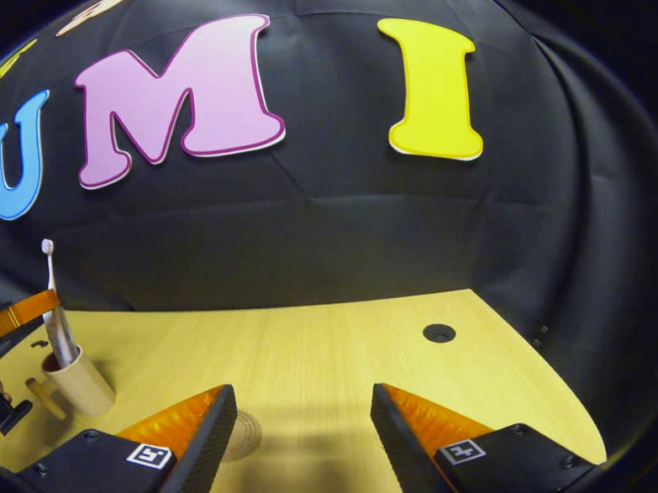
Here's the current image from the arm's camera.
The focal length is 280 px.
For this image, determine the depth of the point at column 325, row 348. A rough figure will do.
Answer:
38 cm
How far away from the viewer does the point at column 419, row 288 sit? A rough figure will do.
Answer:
51 cm
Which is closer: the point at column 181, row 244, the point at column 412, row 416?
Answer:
The point at column 412, row 416
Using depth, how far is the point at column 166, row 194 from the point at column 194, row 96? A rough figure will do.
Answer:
18 cm
